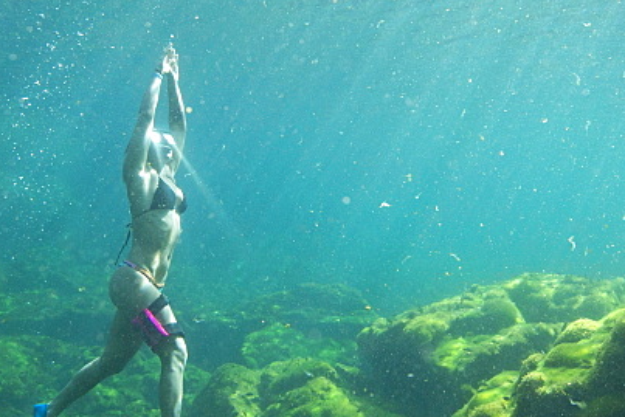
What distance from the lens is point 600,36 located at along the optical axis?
1268 inches

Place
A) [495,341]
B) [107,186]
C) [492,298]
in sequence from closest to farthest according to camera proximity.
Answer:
[495,341], [492,298], [107,186]

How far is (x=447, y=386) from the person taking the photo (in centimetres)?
931

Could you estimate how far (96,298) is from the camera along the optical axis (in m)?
18.8

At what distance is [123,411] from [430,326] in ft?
21.8

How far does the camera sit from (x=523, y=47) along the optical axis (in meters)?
34.5

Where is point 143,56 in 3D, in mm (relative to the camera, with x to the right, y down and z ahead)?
(-11394, -10311, 38455)

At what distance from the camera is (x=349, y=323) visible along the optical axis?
1973 centimetres

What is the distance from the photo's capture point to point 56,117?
6461 centimetres

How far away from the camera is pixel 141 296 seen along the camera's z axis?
5.34 meters

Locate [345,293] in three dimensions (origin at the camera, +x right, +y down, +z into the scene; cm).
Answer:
(126, 330, 2315)

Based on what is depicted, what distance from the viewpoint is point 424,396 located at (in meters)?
9.59

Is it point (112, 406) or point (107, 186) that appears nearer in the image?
point (112, 406)

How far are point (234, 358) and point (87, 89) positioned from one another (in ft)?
135

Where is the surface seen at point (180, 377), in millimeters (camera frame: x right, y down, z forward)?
(-1210, 1525, 5375)

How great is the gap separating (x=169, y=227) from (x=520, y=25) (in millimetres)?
28953

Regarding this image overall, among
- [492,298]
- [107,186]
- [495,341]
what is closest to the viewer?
[495,341]

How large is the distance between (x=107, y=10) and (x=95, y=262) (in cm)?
1232

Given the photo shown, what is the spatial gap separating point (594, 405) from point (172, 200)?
13.9 feet

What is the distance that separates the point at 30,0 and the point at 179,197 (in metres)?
24.7

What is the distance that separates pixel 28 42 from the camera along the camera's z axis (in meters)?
32.7
